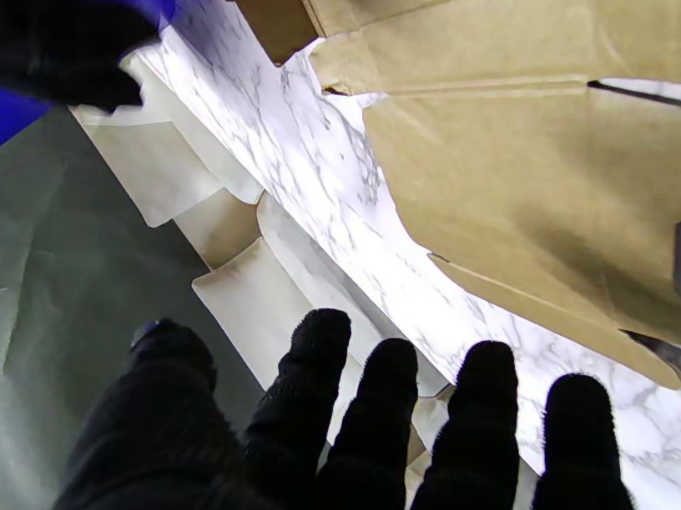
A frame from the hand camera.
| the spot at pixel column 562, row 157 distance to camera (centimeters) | 15.5 |
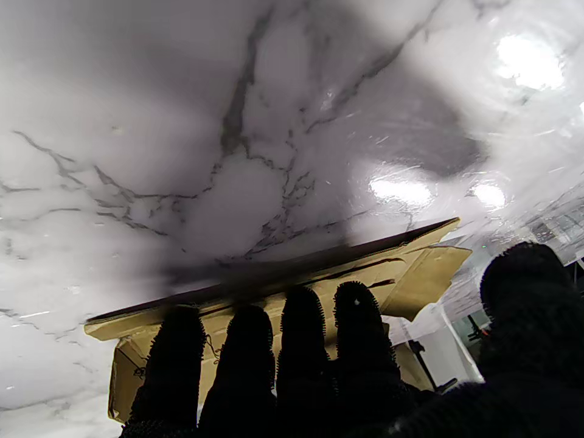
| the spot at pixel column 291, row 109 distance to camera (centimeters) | 7.7 |
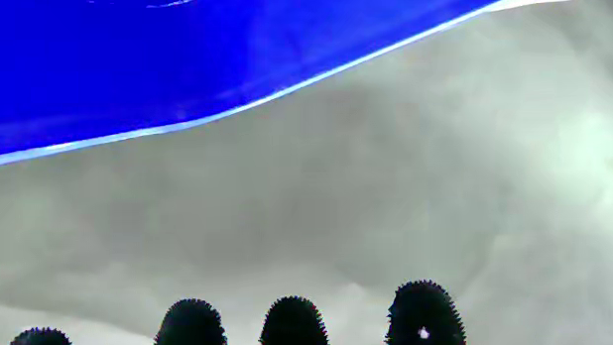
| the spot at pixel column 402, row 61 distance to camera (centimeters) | 74.1 |
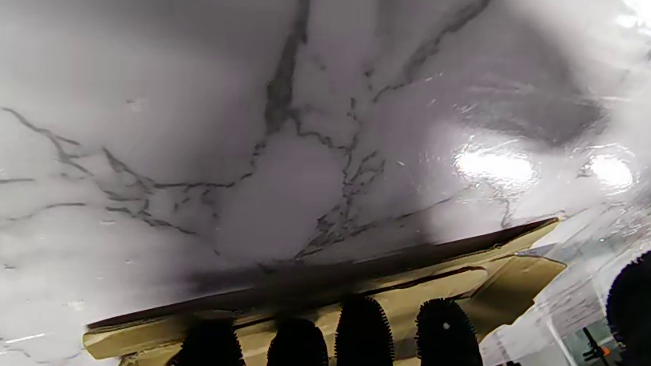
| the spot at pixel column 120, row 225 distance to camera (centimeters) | 9.4 |
